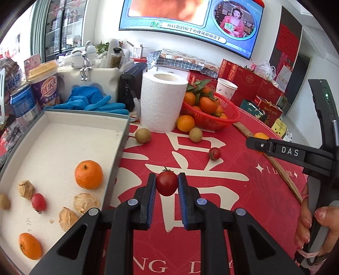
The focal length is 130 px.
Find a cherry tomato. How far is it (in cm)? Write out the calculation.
Position in the image: (166, 183)
Edge pixels: (159, 192), (175, 173)
Span in pixels = sqrt((175 - 159)^2 + (192 - 173)^2) = 25 px
True span ≈ 2.2 cm
Distance = focal length * true span / span in pixels = 130 * 2.2 / 25 = 11.4 cm
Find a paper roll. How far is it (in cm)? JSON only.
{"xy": [161, 101], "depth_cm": 20.0}
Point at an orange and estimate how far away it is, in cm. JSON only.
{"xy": [186, 123], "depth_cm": 24.2}
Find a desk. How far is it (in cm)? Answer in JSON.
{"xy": [243, 190], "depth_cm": 18.4}
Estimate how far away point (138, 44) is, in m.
1.34
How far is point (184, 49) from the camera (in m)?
1.40
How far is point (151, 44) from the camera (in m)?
1.36
